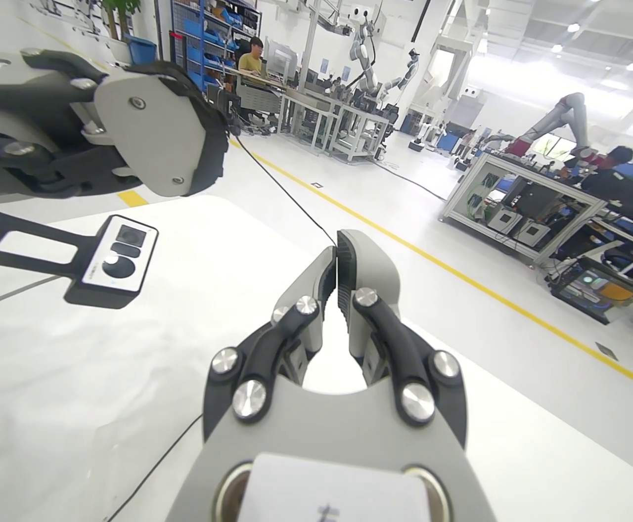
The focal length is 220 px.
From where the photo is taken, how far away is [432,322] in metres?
1.400

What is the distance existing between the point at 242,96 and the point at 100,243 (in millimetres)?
4099

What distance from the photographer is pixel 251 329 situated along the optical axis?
0.311 metres

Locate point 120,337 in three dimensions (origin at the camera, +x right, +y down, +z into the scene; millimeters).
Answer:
(-246, 108, 253)

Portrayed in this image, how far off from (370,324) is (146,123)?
131mm

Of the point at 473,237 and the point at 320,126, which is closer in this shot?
the point at 473,237

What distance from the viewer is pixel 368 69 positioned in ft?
10.270

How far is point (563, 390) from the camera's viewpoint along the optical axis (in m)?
1.276

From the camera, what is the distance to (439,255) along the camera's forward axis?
7.070 feet

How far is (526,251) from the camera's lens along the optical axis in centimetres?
262.2

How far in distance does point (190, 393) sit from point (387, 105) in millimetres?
4951

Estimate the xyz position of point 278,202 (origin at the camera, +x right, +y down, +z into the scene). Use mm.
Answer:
(-526, -382, 2019)

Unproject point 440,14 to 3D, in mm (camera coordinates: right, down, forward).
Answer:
(2203, -4828, 4626)

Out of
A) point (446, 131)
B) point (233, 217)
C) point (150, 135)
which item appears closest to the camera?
point (150, 135)

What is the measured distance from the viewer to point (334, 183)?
2837 millimetres

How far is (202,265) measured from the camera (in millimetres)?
373

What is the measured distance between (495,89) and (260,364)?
7134 millimetres

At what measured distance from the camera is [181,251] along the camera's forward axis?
0.382 meters

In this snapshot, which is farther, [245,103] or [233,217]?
[245,103]

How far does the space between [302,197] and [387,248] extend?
3.248 ft

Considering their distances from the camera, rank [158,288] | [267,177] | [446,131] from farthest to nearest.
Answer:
[446,131] > [267,177] > [158,288]

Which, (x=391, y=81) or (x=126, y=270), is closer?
(x=126, y=270)

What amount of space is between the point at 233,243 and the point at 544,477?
1.904 feet
